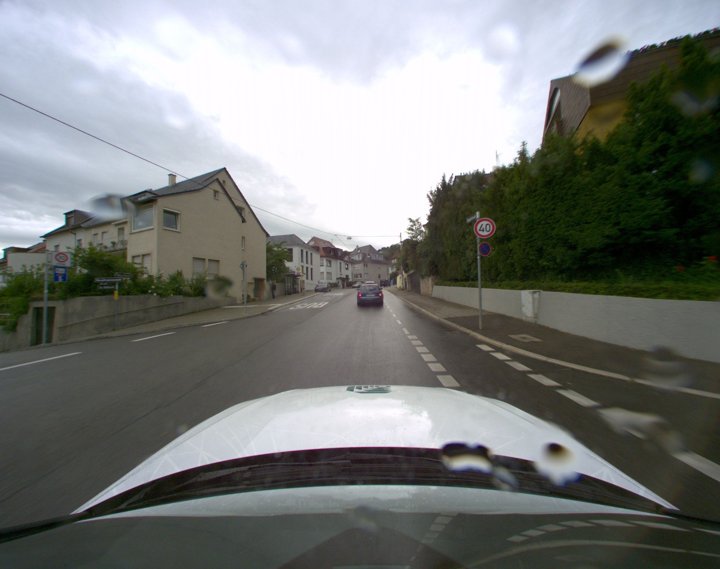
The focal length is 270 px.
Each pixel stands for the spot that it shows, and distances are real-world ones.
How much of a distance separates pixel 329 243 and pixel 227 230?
2092 inches

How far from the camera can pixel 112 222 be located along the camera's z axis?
2180cm

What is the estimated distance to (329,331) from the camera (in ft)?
28.4

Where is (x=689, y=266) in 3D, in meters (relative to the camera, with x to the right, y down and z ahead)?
(7.59, -0.37, 6.31)

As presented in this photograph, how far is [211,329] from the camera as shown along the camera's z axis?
33.7ft

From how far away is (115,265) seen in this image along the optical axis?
1380 cm

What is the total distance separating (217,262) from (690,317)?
23.8 m

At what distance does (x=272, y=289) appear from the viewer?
2674cm

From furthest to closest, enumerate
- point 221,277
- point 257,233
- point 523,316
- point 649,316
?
point 257,233 → point 221,277 → point 523,316 → point 649,316

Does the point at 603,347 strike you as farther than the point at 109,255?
No

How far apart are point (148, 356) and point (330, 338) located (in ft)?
13.9

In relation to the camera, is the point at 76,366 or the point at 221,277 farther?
the point at 221,277

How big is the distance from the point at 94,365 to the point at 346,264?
69603 millimetres

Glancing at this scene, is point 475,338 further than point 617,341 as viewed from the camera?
Yes

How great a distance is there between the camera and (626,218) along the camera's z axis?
19.7 ft

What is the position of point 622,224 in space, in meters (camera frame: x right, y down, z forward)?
(5.84, -1.32, 6.12)

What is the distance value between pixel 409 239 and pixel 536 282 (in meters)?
18.6

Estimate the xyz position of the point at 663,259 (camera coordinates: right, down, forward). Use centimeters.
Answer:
(736, -56, 664)

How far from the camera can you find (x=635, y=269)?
270 inches

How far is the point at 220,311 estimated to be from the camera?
1698cm

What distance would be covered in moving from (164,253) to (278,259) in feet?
53.5

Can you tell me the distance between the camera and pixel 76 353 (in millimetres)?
6839

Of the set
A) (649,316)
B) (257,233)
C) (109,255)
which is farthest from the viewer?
(257,233)
